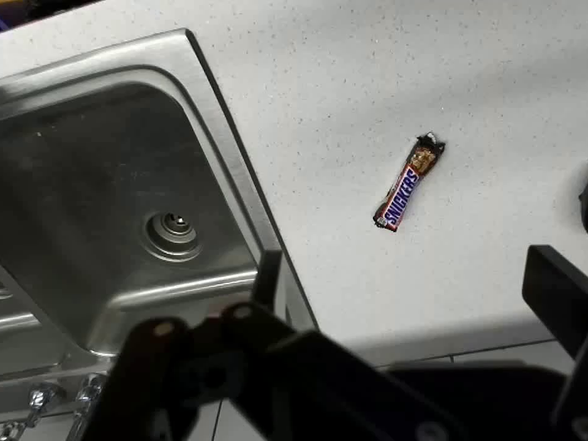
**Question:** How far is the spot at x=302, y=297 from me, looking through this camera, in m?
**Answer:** Somewhere near 0.667 m.

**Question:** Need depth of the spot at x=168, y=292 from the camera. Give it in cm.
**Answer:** Somewhere near 84.1 cm.

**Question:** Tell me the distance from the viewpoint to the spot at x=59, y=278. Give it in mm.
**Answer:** It's about 767 mm away.

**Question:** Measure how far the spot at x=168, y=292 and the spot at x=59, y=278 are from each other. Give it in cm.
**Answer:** It's about 17.7 cm.

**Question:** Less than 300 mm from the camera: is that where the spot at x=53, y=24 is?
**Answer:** no

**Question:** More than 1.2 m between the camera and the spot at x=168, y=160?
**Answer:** no

